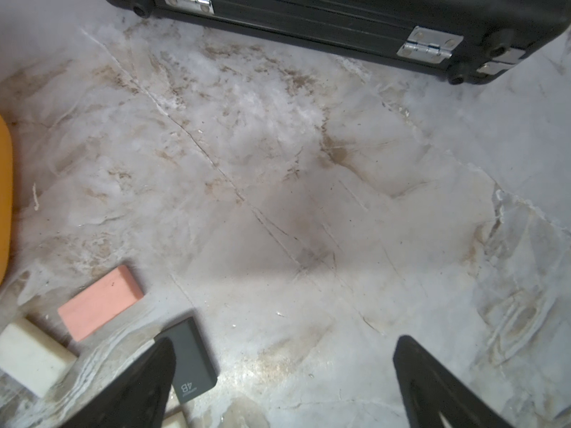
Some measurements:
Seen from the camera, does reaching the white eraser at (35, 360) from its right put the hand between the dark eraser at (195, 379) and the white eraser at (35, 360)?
yes

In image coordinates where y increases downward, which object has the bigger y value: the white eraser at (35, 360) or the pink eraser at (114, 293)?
the white eraser

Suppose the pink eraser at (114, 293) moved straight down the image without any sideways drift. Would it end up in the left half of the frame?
yes

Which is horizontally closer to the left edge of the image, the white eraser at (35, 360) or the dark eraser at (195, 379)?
the white eraser

